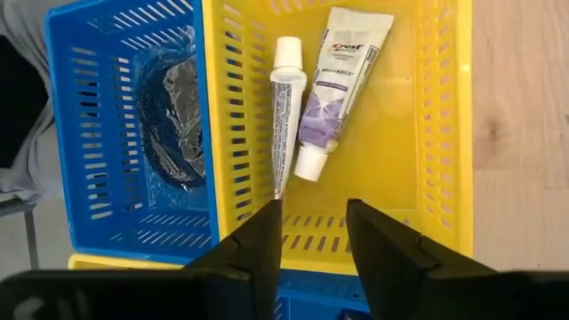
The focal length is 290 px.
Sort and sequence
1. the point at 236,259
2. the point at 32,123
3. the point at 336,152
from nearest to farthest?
the point at 236,259 → the point at 336,152 → the point at 32,123

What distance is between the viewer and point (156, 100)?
0.643 feet

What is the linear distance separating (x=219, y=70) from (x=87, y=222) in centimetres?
14.2

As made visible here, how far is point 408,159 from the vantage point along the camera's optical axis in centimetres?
16.5

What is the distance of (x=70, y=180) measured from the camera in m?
0.18

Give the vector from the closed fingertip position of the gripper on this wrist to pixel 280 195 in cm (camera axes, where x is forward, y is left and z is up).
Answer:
(6.4, 1.3, -0.1)

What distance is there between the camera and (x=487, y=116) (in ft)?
0.50

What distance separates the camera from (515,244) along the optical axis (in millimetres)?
153

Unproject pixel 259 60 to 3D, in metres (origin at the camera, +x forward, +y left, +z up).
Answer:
(0.170, 0.015, 0.060)

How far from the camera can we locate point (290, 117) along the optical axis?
0.16 meters

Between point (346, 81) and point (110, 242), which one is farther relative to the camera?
point (110, 242)

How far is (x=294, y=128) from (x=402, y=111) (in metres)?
0.06

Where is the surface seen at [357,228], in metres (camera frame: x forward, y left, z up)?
(0.092, -0.023, -0.021)

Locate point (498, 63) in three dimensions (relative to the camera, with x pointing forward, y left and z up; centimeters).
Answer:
(14.8, -11.1, 5.1)

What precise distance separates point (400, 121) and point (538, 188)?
0.251 ft

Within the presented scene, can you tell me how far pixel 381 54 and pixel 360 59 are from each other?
0.74 inches

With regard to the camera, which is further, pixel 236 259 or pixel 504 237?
pixel 504 237

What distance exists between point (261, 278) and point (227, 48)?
0.391 ft

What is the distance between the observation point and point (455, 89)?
0.11 m

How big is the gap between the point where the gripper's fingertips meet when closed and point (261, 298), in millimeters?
48

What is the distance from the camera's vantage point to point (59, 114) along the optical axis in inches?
7.02

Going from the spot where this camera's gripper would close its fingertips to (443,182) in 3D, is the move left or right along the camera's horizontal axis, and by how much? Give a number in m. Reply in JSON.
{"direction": "right", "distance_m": 0.060}

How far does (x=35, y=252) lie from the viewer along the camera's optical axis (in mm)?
1410

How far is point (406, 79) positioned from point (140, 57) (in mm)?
187

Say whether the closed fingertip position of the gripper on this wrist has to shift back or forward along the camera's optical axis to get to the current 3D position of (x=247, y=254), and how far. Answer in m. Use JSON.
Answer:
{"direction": "back", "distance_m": 0.045}

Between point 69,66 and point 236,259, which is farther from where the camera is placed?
point 69,66

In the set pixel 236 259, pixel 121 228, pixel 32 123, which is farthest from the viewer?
pixel 32 123
